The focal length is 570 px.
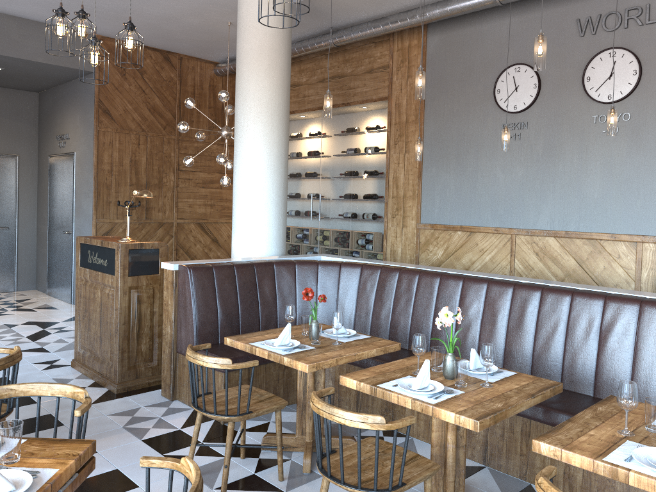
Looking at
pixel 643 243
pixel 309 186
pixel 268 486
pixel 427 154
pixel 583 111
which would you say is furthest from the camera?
pixel 309 186

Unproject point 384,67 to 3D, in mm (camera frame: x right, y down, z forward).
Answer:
(779, -2143, 7888)

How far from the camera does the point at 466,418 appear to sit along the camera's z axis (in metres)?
2.50

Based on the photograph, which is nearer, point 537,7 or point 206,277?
point 206,277

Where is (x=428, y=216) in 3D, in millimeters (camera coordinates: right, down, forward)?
(1307, -73, 7353)

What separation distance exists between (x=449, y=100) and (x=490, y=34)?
90 cm

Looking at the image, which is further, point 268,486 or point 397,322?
point 397,322

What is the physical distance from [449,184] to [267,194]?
2.47 metres

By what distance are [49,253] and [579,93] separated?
27.8ft

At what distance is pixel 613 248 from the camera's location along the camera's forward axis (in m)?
5.72

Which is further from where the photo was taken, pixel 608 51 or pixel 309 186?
pixel 309 186

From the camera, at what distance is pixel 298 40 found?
829 cm

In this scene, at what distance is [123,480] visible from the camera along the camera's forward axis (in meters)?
3.39

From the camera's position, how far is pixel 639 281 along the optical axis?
5.53m

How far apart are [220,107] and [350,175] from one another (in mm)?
2917

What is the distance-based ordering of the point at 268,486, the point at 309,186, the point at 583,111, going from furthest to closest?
the point at 309,186
the point at 583,111
the point at 268,486

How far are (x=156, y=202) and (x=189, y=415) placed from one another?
524 cm

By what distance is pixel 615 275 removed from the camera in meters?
5.70

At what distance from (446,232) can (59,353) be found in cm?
468

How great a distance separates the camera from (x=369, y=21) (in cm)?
721

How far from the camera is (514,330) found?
4063mm

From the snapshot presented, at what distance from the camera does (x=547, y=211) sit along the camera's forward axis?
20.4 feet

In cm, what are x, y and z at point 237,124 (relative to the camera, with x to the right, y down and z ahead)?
(-95, -103, 602)
